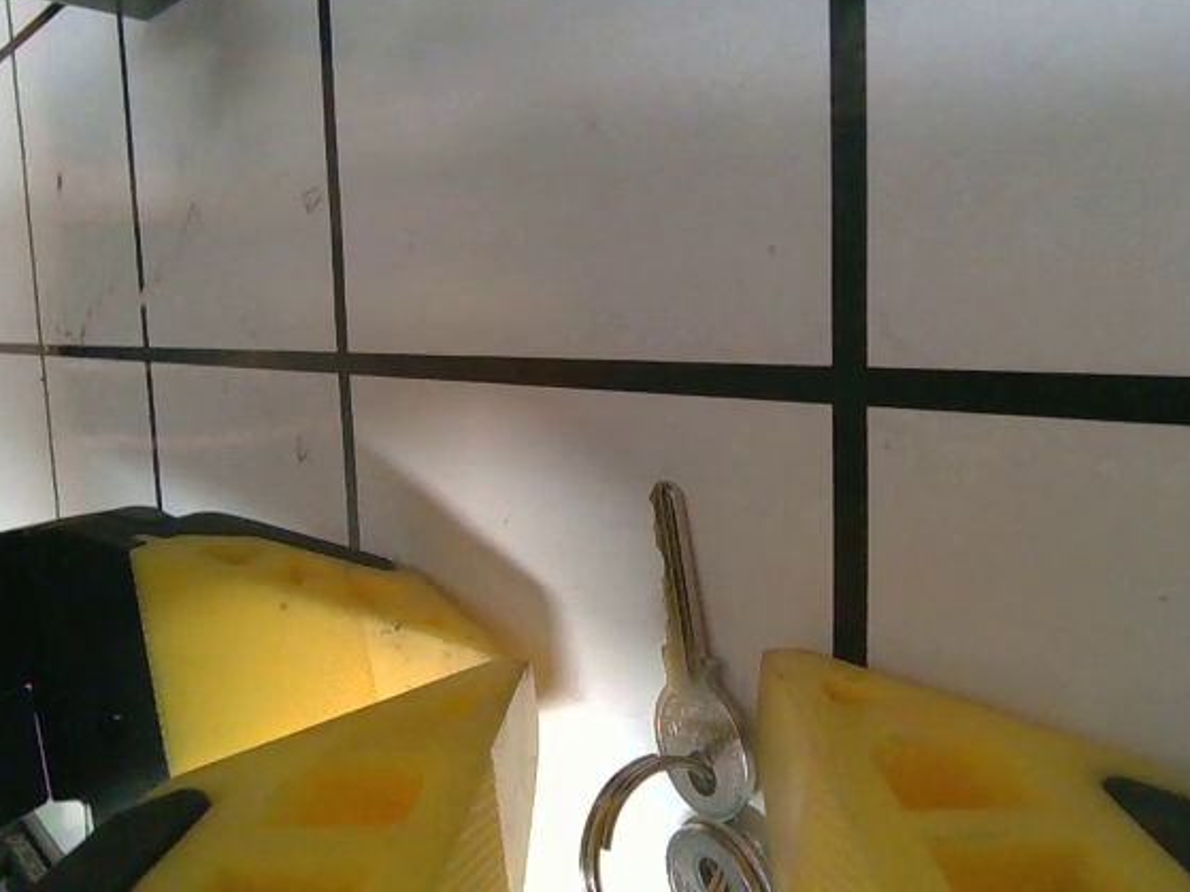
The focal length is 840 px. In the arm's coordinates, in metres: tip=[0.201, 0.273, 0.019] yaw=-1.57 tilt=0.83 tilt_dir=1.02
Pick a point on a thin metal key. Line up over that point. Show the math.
Thin metal key: pixel (699, 722)
Where the gripper would land: (704, 673)
Error right in the picture ≈ -0.001 m
Error up in the picture ≈ -0.007 m
Picture right, in the arm's axes = (cos(yaw), sin(yaw)) = (cos(-1.57), sin(-1.57)) = (0.001, -1.000)
Picture up, in the arm's axes = (-sin(yaw), cos(yaw)) = (1.000, 0.001)
Move = error right × picture right + error up × picture up = -0.001 × (0.001, -1.000) + (-0.007) × (1.000, 0.001) = (-0.007, 0.001) m
Goal = tip + move = (0.201, 0.273) + (-0.007, 0.001) = (0.194, 0.274) m
Distance to move = √((-0.007)² + 0.001²) = 0.007 m
Lined up to begin with (within 0.02 m)? 0.007 < 0.02, so yes
